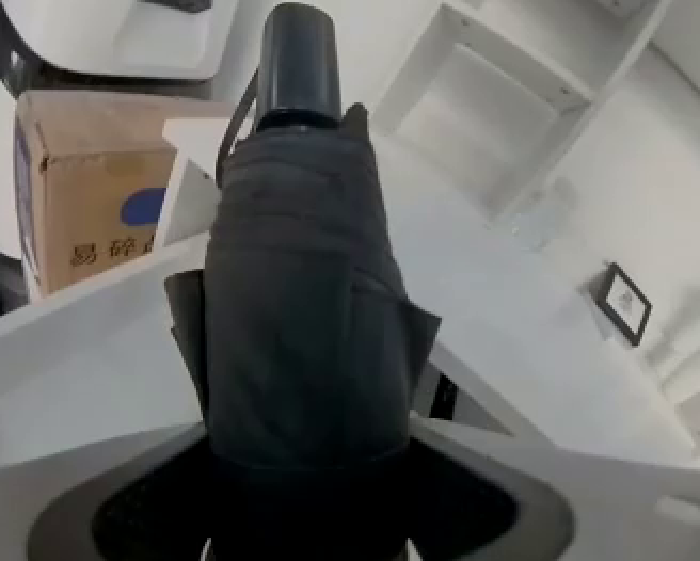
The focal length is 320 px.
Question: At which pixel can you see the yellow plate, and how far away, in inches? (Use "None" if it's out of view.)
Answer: None

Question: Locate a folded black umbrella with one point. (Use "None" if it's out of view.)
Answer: [297, 282]

